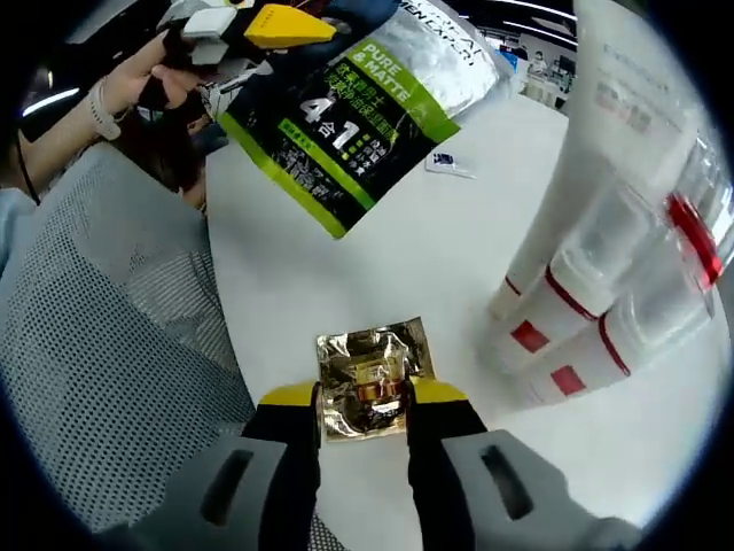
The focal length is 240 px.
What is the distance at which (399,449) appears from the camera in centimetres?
10.0

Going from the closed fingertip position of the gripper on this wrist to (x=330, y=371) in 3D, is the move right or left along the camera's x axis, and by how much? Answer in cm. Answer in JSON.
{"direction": "left", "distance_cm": 3.1}

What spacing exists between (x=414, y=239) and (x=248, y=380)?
153 mm

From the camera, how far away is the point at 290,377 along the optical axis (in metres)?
0.127

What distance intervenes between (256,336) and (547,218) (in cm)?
17.4

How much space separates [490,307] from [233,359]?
17.4 cm

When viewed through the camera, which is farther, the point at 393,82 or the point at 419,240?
the point at 419,240

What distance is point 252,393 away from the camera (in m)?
0.121

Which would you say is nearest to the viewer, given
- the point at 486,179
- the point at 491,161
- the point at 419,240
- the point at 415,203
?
the point at 419,240

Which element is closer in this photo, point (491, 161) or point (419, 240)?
point (419, 240)

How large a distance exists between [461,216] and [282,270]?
15.3 centimetres

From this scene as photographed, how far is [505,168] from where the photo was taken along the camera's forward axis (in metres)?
0.245

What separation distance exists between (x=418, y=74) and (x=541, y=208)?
8.9 centimetres

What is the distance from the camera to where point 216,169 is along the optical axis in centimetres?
30.2

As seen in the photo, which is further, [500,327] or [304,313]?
[304,313]

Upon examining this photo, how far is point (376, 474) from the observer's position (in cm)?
9.2

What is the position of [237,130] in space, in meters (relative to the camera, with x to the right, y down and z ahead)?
(-0.073, -0.082, 0.106)

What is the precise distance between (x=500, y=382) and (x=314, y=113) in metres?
0.178

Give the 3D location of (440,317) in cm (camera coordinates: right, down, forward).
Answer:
(4.6, 2.6, 14.2)

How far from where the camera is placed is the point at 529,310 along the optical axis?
0.247 ft

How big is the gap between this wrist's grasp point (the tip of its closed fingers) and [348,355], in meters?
0.024

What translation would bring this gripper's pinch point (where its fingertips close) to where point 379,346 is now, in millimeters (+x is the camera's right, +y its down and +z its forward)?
(-4, -14, 6)

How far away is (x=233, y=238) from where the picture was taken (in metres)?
0.200

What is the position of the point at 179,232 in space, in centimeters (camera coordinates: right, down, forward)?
(-19.0, -4.3, 19.0)

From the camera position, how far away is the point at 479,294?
5.85 inches

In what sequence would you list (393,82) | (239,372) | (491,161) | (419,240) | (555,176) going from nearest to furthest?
(555,176)
(393,82)
(239,372)
(419,240)
(491,161)

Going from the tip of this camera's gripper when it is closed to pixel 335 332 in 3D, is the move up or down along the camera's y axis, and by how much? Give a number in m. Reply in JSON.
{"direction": "up", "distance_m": 0.020}
